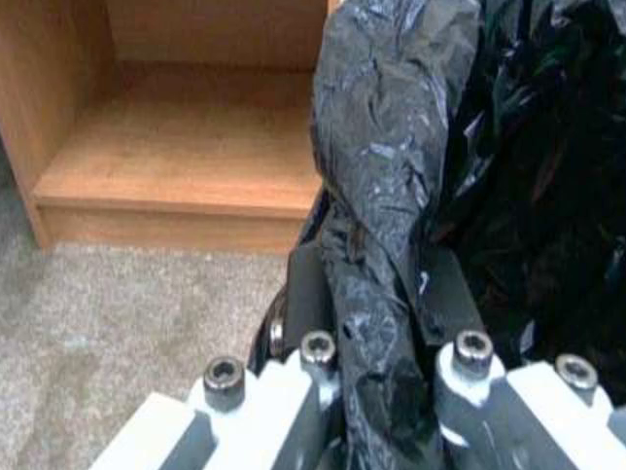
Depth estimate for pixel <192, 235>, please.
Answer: ~636 mm
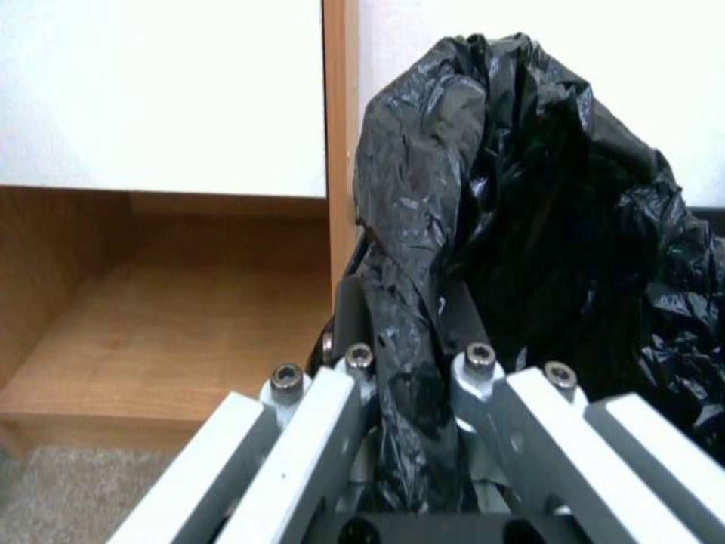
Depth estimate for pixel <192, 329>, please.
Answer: ~465 mm
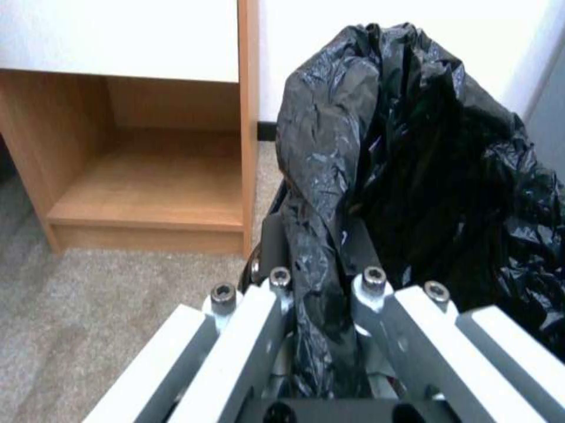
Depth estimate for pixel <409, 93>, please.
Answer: ~149 mm
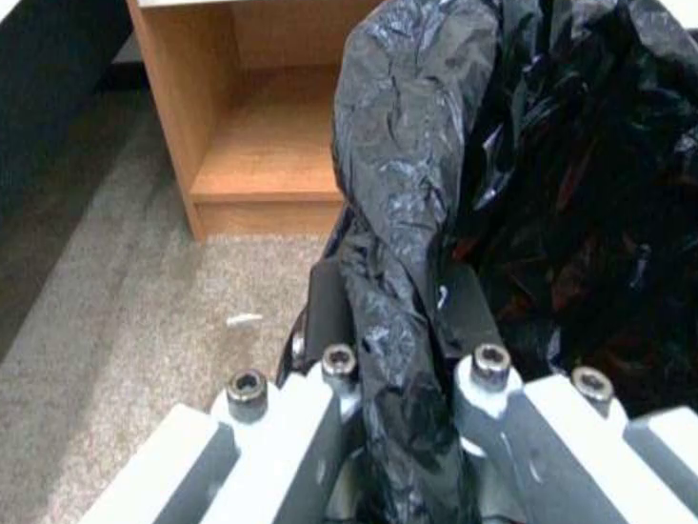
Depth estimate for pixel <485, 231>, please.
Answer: ~183 mm
